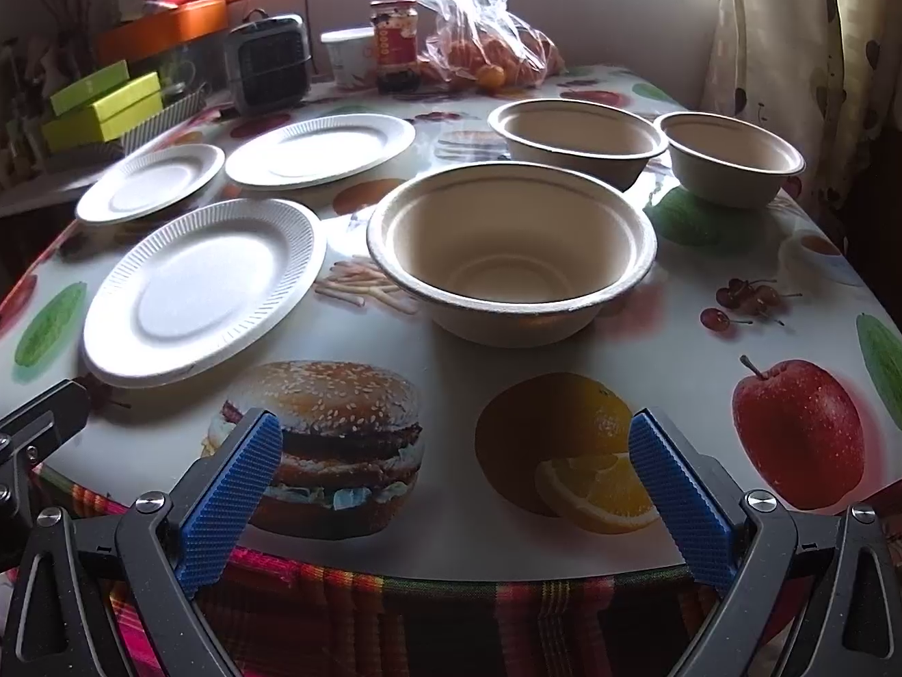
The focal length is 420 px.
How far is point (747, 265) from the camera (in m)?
0.225
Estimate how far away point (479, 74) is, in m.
0.516
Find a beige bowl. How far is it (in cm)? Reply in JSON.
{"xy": [512, 252], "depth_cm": 23.7}
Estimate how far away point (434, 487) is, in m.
0.139
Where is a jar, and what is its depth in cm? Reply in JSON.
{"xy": [394, 18], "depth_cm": 46.9}
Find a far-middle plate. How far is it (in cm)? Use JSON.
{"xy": [334, 147], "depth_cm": 36.7}
